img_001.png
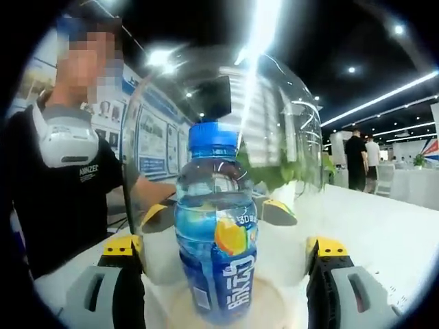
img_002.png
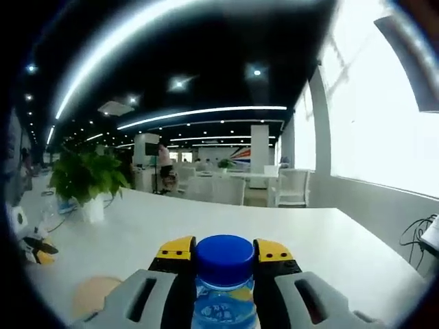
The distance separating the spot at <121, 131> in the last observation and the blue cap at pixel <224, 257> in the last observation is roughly 6.3 m.
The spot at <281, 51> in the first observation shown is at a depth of 1.8 m.
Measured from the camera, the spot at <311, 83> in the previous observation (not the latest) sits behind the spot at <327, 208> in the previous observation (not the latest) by 1.9 m.
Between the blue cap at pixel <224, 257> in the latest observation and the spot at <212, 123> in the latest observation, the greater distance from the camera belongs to the spot at <212, 123> in the latest observation.
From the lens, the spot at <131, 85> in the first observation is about 1.7 m away.
